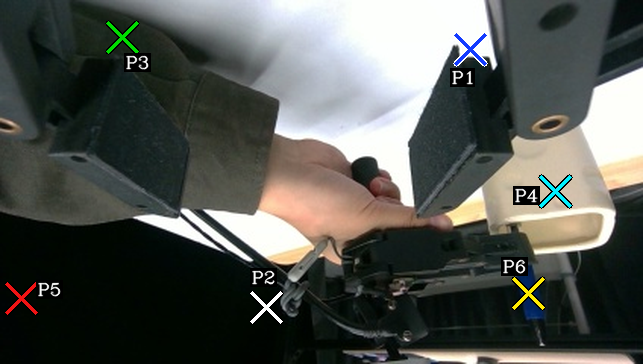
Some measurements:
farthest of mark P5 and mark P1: mark P5
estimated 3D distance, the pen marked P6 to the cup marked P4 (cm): 8
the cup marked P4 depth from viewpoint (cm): 25
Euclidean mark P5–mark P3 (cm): 85
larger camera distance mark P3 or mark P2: mark P2
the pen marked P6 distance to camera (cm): 24
